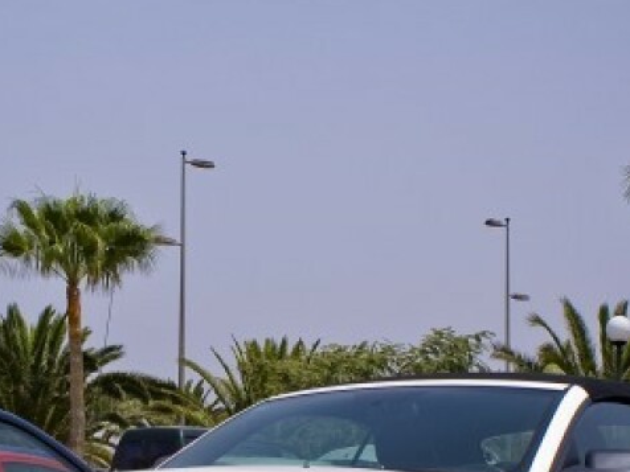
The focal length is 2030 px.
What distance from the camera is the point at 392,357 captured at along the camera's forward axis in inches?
1763

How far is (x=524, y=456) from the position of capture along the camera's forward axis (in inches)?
287

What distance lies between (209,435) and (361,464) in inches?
36.9

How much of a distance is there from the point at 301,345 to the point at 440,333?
3339 mm

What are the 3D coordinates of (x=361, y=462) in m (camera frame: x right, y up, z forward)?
(0.17, -0.82, 7.34)

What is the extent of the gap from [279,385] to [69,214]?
6.01 metres

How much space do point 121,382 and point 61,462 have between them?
3600 cm

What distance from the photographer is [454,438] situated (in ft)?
24.3

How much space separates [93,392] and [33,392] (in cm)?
169

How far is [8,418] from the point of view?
406 inches

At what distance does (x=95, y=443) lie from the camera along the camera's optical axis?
148 ft

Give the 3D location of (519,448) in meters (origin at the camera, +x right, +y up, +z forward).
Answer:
(0.73, -0.76, 7.33)

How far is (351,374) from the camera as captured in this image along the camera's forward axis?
43.0 m

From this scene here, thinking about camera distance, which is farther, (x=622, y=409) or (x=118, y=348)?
(x=118, y=348)

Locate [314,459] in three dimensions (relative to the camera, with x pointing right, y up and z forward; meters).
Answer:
(0.00, -0.82, 7.45)

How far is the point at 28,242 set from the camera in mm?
44001

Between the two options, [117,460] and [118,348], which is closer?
[117,460]

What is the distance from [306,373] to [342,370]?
1.24 metres

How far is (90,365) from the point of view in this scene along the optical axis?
1796 inches

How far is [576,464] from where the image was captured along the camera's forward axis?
744 centimetres
